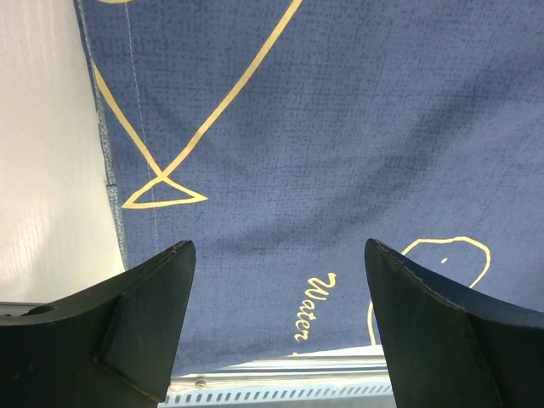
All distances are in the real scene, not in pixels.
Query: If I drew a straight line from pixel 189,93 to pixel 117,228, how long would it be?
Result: 101 mm
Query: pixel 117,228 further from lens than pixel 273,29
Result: yes
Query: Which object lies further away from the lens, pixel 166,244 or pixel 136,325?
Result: pixel 166,244
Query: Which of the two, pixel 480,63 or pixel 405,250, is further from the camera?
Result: pixel 405,250
